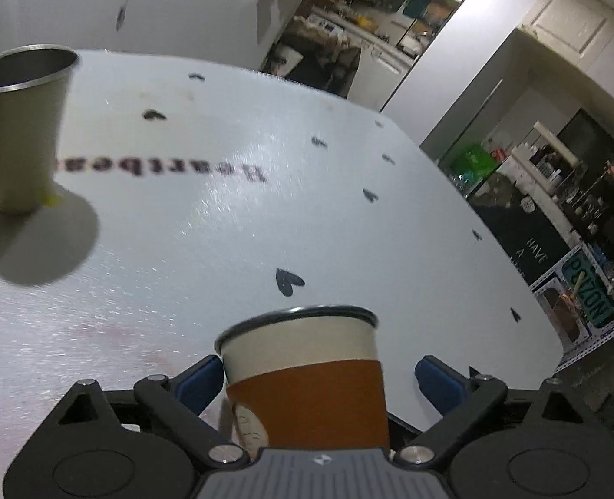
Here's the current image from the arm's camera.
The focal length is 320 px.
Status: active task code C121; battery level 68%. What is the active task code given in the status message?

C121

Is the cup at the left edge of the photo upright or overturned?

Upright

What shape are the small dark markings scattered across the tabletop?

Hearts

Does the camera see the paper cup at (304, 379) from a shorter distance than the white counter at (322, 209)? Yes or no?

Yes

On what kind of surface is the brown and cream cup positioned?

A white tabletop

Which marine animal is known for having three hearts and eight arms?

The octopus

